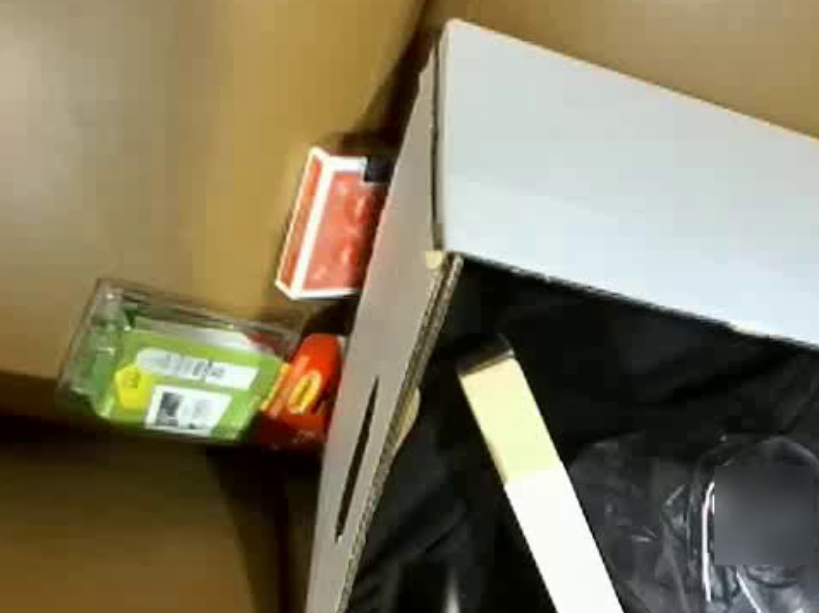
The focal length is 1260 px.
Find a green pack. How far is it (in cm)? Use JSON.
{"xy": [186, 371], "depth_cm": 75.5}
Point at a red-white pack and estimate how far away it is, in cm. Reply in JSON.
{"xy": [327, 225], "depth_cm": 74.1}
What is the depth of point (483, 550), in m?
0.657
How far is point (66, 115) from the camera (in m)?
0.672
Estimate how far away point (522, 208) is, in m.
0.532
